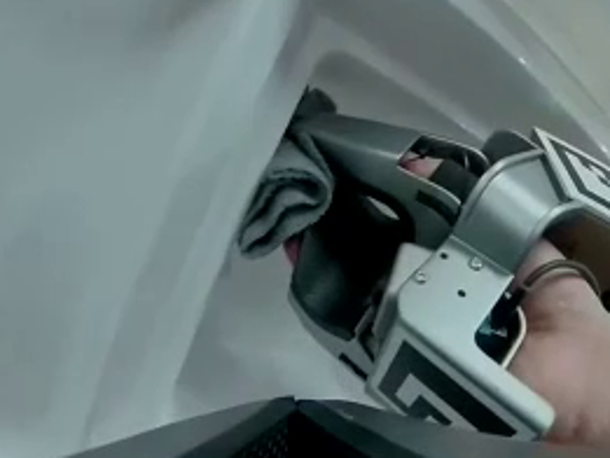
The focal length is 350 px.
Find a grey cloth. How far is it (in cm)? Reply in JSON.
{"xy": [293, 190], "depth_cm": 16.8}
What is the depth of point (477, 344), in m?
0.11
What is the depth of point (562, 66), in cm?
15.1
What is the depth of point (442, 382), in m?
0.10
